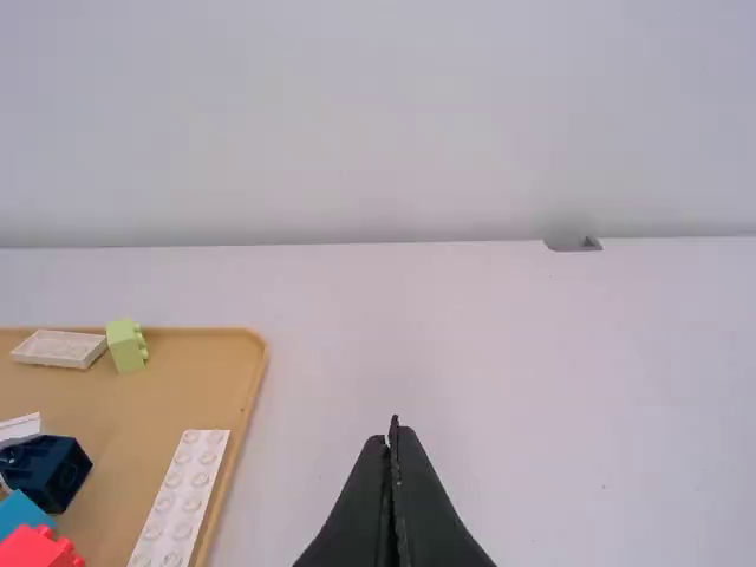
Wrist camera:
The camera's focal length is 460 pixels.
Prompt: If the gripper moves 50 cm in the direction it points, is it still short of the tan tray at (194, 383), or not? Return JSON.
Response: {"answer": false}

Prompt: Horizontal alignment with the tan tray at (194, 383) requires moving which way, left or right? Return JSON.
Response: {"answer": "left"}

